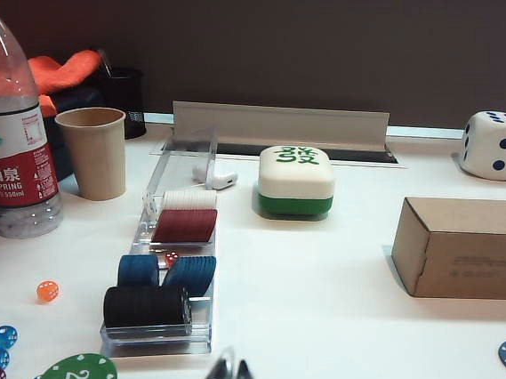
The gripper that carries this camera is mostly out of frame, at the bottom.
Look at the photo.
Q: What's the depth to the white-and-green case at (295, 181)?
A: Approx. 435mm
Q: In order to align with the white-and-green case at (295, 181), should the arm translate left or right?
A: Right
